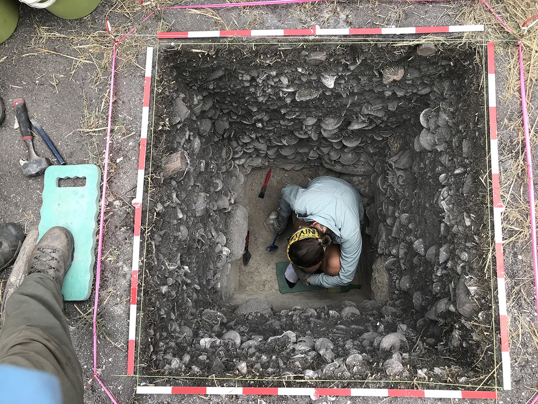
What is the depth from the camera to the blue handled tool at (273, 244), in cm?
377.9
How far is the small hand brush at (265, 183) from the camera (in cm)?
379.9
